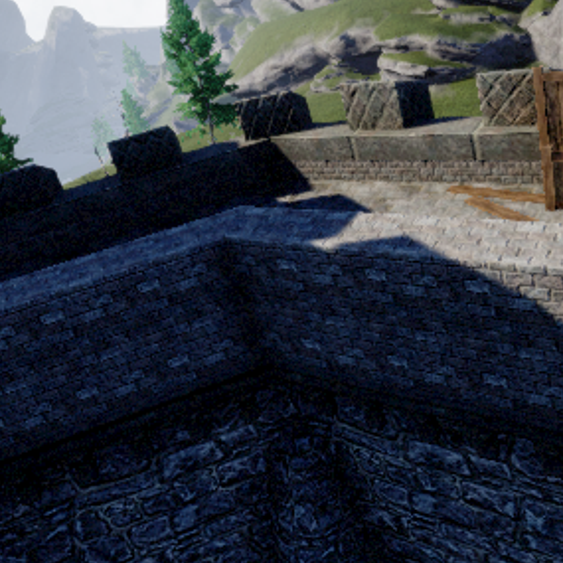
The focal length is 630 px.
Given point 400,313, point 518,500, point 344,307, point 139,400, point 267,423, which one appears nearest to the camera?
point 400,313

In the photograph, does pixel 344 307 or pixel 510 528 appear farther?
pixel 510 528

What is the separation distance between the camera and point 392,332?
30.9 feet

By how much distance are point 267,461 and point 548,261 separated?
7773 millimetres

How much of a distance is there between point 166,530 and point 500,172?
934cm

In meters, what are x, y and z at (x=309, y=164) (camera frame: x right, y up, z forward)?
(0.64, 2.64, 13.88)

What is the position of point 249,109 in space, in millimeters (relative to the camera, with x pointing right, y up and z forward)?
(-695, 3899, 13889)

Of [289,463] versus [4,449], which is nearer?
[4,449]

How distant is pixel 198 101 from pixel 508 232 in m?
38.6

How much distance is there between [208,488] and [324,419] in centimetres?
271

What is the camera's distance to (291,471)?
516 inches

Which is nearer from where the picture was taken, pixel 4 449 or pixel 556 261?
pixel 556 261

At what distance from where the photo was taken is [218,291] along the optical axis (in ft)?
35.7

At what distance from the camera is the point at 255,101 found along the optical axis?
13746 mm

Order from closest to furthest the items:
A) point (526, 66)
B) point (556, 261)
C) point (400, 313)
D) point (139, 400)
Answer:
point (556, 261) < point (400, 313) < point (139, 400) < point (526, 66)

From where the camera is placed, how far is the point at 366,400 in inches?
425

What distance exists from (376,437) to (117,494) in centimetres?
493

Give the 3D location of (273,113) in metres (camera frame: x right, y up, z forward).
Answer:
(-0.16, 3.80, 13.82)

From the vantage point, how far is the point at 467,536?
12.0 m

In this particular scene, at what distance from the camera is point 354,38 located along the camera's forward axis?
66271 mm

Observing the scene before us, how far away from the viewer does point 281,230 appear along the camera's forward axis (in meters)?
9.98

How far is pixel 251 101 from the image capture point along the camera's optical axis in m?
13.8

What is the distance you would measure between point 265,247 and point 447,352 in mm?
3116
